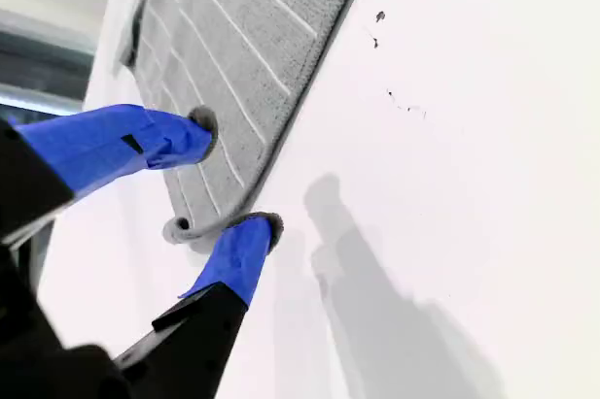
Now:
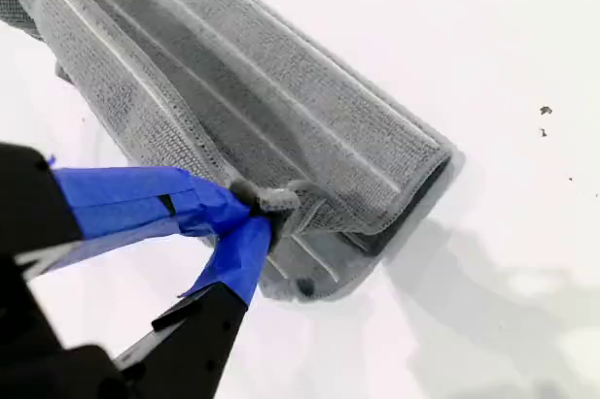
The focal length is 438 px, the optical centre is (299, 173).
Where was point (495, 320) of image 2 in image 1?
[315, 288]
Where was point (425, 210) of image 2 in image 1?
[283, 156]
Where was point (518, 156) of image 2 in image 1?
[356, 78]
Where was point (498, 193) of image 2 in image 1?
[336, 126]
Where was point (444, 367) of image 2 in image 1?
[269, 354]
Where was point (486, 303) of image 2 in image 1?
[311, 265]
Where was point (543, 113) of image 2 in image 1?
[378, 20]
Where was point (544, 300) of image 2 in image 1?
[357, 257]
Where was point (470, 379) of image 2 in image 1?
[286, 371]
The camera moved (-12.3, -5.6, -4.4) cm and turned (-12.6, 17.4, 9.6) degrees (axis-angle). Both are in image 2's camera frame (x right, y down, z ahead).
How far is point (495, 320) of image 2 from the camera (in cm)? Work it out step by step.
Match in image 1: (315, 288)
Lens distortion: small
Corrected for the turn = (315, 288) rotated by (12.6, -17.4, -9.6) degrees = (192, 198)
Shift in x = 192 - 495 = -303 px
Pixels from centre = 192 - 299 = -107 px
Depth = (focal length * move right - pixels from centre * move ahead) / shift = (438 * (-12.3) - (-107) * (-4.4)) / (-303) = (-5387.4 - 470.8) / (-303) = -5858.2 / (-303) = 19.3 cm
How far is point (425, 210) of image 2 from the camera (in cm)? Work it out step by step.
Match in image 1: (283, 156)
Lens distortion: small
Corrected for the turn = (283, 156) rotated by (12.6, -17.4, -9.6) degrees = (129, 68)
Shift in x = 129 - 425 = -296 px
Pixels from centre = 129 - 299 = -170 px
Depth = (focal length * move right - pixels from centre * move ahead) / shift = (438 * (-12.3) - (-170) * (-4.4)) / (-296) = (-5387.4 - 748) / (-296) = -6135.4 / (-296) = 20.7 cm
